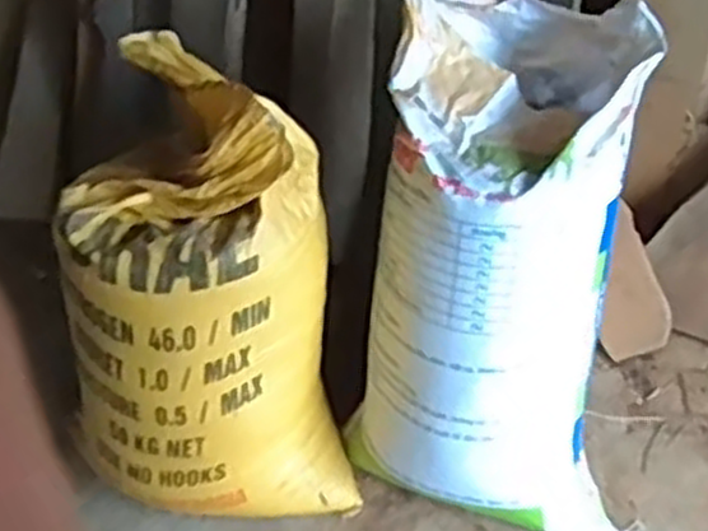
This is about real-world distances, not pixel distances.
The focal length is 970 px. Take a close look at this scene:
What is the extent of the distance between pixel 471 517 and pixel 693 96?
2.707ft

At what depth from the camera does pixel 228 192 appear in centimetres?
126.2

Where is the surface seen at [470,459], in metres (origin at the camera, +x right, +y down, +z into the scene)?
(0.169, 0.281, 1.412)

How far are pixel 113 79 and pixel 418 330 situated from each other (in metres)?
0.941

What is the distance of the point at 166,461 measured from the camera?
142.1cm

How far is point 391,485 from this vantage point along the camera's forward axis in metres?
1.613

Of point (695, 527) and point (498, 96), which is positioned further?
point (695, 527)

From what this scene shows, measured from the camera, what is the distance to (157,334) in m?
1.268

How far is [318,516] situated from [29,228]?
2.754 feet

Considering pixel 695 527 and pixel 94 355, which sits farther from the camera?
pixel 695 527

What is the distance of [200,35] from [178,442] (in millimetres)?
745

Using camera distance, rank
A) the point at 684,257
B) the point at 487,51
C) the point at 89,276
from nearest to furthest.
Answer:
the point at 89,276
the point at 487,51
the point at 684,257

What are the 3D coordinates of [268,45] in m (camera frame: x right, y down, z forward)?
(-0.155, -0.397, 1.749)

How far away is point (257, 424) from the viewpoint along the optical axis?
144.6cm

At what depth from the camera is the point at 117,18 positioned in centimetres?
191.3

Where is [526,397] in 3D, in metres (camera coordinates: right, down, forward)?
(0.245, 0.188, 1.373)

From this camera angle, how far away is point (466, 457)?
141.2cm

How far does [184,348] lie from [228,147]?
270 millimetres

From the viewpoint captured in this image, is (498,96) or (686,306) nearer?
(498,96)

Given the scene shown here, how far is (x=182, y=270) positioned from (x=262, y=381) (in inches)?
9.40

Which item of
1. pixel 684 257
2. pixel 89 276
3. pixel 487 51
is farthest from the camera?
pixel 684 257

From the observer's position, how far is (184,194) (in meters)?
1.281

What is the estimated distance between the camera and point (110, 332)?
1293 mm
